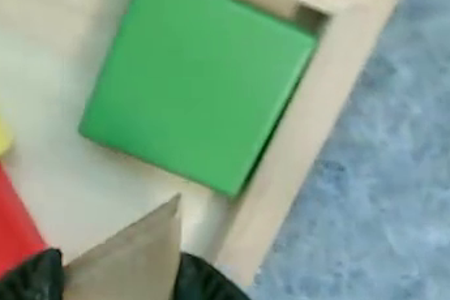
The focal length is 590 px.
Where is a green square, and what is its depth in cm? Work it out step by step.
Location: (200, 72)
Edge pixels: (113, 47), (278, 119)
Apparent size = sqrt((278 - 113)^2 + (119 - 47)^2) = 180 px
Real size: about 3.5 cm
Distance = focal length * real size / apparent size = 590 * 3.5 / 180 = 11.5 cm
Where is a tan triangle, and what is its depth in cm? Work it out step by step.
Location: (119, 285)
Edge pixels: (67, 283), (171, 289)
Apparent size = sqrt((171 - 67)^2 + (289 - 283)^2) = 104 px
Real size: about 2.1 cm
Distance = focal length * real size / apparent size = 590 * 2.1 / 104 = 11.9 cm
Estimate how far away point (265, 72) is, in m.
0.111
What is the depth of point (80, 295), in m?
0.118
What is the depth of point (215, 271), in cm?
11.3
